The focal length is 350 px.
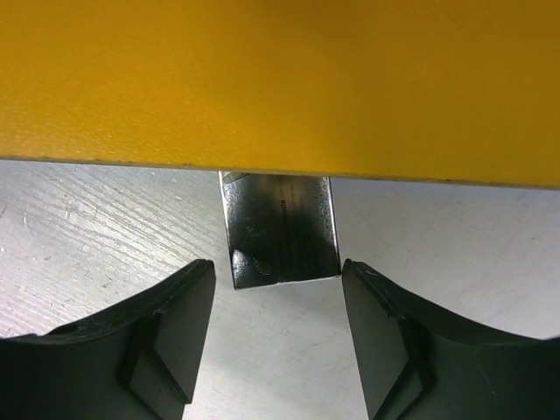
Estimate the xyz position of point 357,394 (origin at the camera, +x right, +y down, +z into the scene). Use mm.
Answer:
(49, 115, 212)

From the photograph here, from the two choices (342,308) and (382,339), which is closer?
(382,339)

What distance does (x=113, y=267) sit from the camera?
0.200 m

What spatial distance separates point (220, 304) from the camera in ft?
0.670

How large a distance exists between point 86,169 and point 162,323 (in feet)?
0.481

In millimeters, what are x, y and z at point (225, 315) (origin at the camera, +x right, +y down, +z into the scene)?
(-32, 64, 205)

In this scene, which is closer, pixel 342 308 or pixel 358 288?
pixel 358 288

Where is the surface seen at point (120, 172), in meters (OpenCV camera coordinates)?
(-0.088, -0.020, 0.192)

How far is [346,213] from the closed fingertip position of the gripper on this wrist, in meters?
0.067

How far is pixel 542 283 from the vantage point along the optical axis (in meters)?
0.207

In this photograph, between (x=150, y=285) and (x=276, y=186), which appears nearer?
(x=276, y=186)

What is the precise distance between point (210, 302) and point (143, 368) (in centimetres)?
5.8

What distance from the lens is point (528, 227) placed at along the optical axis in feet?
0.662

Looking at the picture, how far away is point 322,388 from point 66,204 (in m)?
0.188

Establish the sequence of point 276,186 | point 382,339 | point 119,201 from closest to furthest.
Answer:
point 382,339 → point 276,186 → point 119,201

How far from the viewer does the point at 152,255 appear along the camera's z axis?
19.9 centimetres

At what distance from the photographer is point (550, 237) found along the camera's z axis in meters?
0.203

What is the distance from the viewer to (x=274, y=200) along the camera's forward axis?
5.61 inches

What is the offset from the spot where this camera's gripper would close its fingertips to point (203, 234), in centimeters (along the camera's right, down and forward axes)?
(-4.0, -0.4, 4.9)

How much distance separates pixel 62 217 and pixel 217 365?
0.126 metres

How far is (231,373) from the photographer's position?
8.30 inches

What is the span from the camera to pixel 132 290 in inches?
7.94

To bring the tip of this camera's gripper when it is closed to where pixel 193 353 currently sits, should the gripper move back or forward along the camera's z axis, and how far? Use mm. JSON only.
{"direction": "back", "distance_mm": 41}

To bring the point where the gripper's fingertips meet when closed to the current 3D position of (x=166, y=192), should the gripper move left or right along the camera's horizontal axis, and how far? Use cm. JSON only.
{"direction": "left", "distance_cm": 6.0}

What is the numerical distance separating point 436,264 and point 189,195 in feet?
0.492

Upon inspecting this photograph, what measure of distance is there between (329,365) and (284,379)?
29mm

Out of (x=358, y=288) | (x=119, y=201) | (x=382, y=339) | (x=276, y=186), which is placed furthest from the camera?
(x=119, y=201)
